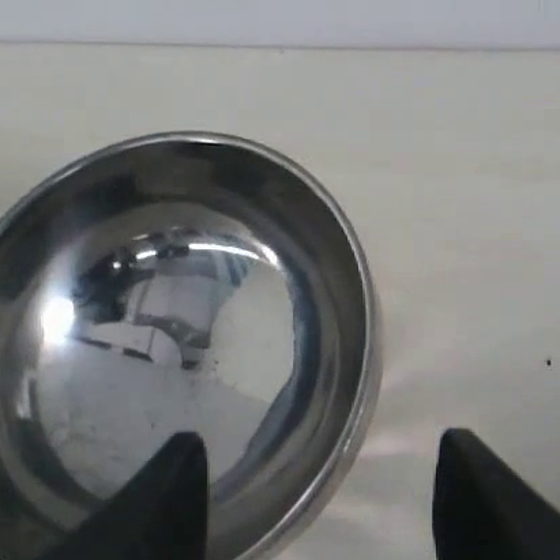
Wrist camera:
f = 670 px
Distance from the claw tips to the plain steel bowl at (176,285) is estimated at 116 mm.
